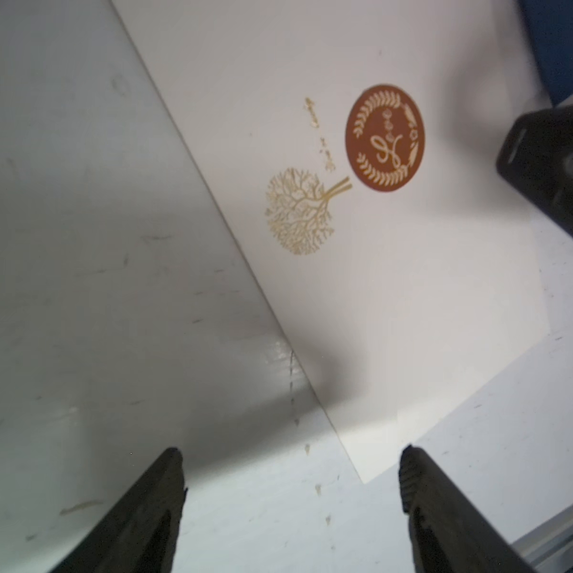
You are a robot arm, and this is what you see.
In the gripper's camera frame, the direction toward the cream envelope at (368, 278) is up.
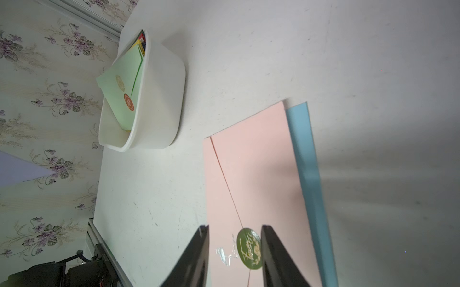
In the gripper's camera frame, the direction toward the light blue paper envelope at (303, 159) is up.
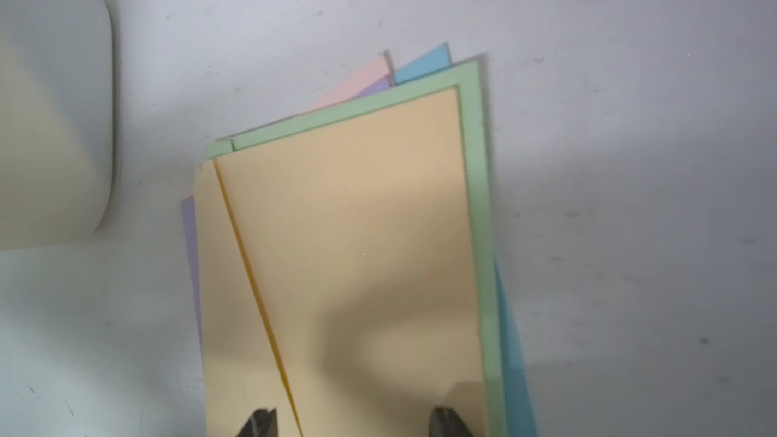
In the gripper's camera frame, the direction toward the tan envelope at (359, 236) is up.
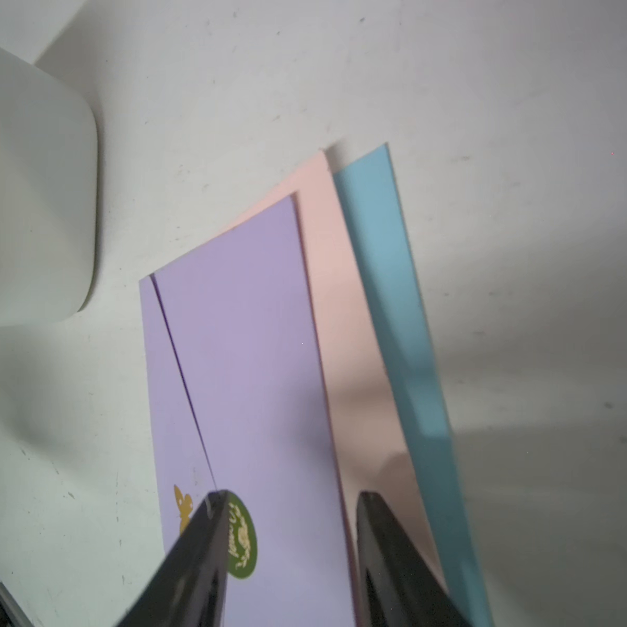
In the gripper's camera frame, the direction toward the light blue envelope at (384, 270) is up.
